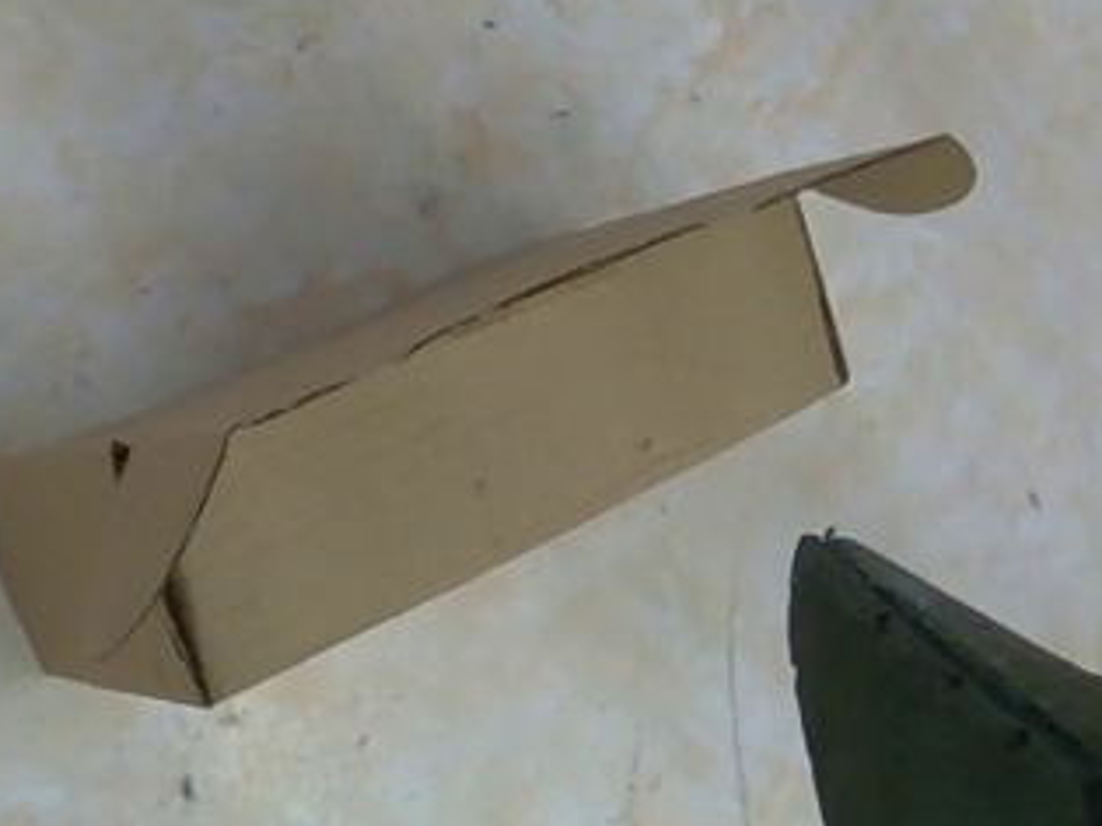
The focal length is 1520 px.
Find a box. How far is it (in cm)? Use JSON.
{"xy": [257, 519], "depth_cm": 27.6}
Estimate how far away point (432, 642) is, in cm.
39.6
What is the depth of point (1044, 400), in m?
0.524
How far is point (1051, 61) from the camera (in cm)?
56.4
